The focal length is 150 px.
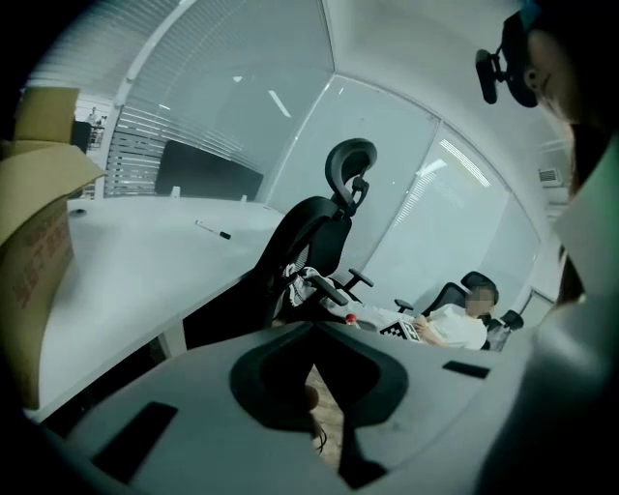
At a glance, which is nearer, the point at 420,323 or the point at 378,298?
the point at 420,323

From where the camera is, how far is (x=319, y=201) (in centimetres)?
28.5

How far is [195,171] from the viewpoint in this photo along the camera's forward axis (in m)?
0.571

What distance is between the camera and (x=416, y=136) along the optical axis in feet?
3.259

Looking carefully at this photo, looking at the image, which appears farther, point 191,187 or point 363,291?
point 363,291

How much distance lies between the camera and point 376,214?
124.2cm

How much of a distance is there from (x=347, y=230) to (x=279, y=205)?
726 millimetres

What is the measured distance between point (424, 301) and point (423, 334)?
692mm

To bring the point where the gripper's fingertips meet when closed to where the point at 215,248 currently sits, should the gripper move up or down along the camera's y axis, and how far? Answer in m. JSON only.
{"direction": "up", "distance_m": 0.060}

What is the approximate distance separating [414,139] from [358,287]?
155.0 cm

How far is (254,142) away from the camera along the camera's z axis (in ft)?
2.775

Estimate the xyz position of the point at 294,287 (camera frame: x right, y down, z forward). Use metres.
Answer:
(-0.111, 0.227, 0.879)

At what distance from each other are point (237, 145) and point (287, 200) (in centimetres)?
71.3

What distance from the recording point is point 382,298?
1.360 meters

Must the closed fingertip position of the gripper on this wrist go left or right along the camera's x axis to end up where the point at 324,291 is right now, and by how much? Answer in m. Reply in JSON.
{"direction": "right", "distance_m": 0.057}

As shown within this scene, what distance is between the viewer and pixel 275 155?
1.133 metres

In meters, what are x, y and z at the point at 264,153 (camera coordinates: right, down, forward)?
(-0.380, -0.777, 1.002)

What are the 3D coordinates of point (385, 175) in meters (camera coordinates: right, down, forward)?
(0.657, -0.683, 1.153)

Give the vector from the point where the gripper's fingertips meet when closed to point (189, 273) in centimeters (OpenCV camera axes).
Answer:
(-30.0, -0.1, 17.3)

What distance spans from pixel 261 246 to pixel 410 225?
128.4 centimetres

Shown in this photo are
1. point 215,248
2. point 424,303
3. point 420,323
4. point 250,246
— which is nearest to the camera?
point 215,248

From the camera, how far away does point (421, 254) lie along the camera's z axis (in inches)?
47.67

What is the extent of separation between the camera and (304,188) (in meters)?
1.339

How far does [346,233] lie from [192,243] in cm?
114.5

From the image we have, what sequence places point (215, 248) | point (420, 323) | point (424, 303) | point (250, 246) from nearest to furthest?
1. point (215, 248)
2. point (250, 246)
3. point (420, 323)
4. point (424, 303)

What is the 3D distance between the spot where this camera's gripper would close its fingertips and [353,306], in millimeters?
862
